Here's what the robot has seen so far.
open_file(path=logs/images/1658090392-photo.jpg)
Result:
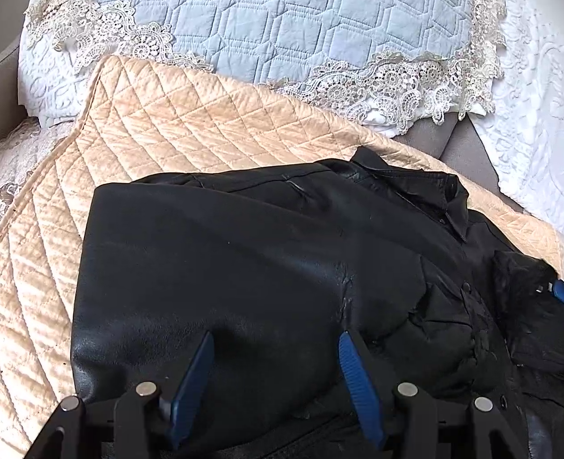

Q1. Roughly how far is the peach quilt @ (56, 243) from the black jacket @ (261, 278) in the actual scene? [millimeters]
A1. 150 mm

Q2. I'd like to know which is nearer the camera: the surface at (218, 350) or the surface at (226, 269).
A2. the surface at (218, 350)

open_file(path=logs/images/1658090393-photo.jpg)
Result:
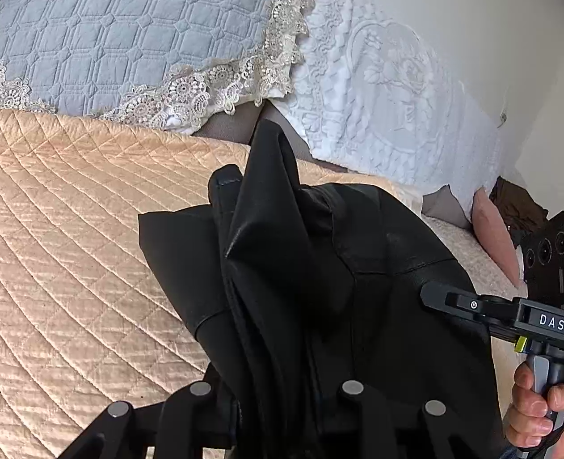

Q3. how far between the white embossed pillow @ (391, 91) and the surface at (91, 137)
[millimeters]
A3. 651 mm

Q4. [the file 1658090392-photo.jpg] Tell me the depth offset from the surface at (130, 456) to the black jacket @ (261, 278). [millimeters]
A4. 117 mm

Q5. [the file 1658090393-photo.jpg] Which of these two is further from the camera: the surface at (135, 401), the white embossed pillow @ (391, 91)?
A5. the white embossed pillow @ (391, 91)

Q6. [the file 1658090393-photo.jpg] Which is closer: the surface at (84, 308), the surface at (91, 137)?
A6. the surface at (84, 308)

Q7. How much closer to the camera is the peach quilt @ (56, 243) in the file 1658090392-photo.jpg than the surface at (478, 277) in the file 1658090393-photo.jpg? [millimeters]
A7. 510 mm

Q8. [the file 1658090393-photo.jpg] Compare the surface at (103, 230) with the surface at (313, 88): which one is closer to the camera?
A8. the surface at (103, 230)

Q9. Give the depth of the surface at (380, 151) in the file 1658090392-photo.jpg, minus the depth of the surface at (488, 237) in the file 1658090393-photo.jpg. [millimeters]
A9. -609 mm

